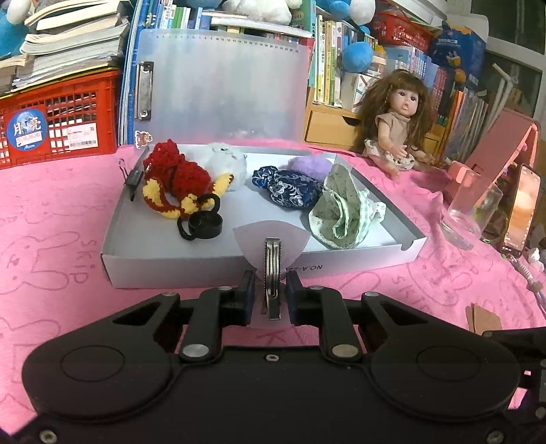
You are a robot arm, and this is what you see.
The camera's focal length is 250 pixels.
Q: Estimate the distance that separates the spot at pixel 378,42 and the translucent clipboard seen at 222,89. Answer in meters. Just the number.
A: 0.491
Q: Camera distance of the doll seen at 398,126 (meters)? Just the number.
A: 0.491
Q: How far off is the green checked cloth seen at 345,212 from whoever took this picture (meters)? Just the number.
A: 0.237
